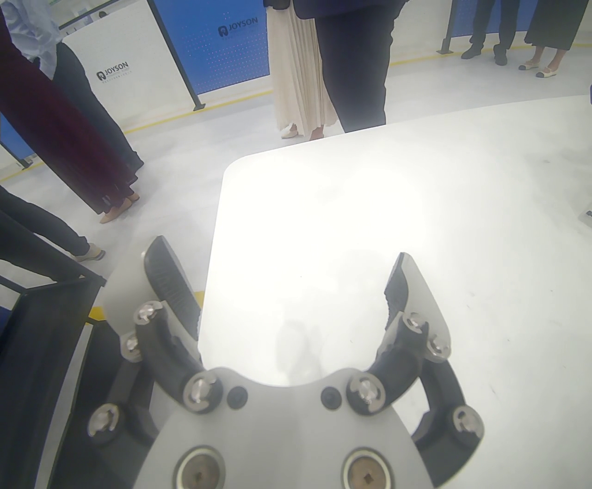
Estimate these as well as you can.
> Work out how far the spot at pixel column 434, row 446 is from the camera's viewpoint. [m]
0.054
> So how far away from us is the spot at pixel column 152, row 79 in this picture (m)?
2.362
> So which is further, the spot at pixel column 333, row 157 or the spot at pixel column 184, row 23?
spot at pixel column 184, row 23
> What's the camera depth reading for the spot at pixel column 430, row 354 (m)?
0.076
